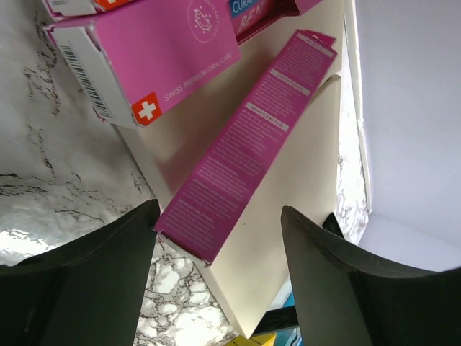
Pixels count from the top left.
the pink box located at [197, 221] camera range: 13.6 cm.
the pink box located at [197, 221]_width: 3.2 cm.
